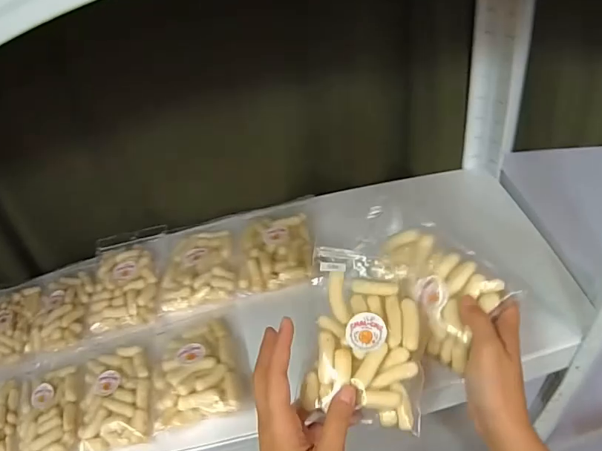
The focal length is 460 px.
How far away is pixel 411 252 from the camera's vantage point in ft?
1.180

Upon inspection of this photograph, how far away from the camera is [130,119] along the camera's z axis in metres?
0.475

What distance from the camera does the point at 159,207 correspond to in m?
0.556

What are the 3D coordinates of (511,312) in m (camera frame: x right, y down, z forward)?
(0.162, 0.064, 0.322)

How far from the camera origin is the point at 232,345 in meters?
0.419

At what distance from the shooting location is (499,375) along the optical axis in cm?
27.2

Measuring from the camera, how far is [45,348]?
454mm

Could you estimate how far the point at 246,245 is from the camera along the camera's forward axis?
0.530 m

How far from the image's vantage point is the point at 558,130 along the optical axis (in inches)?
22.83

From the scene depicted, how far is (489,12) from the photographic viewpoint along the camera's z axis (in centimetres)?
45.7

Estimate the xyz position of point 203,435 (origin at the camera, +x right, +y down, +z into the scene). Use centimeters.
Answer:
(-9.0, 17.6, 36.0)

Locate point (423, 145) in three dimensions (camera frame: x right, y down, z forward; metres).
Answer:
(0.151, -0.106, 0.567)
